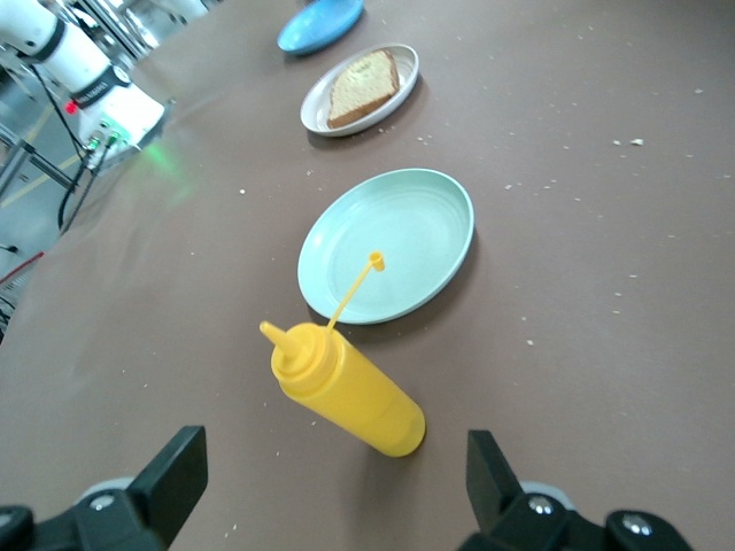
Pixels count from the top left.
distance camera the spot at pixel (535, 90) 52.6 cm
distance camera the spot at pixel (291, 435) 40.6 cm
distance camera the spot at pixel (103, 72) 96.9 cm
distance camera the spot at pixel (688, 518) 25.4 cm
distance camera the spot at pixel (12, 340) 76.1 cm
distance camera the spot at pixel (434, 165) 52.9 cm
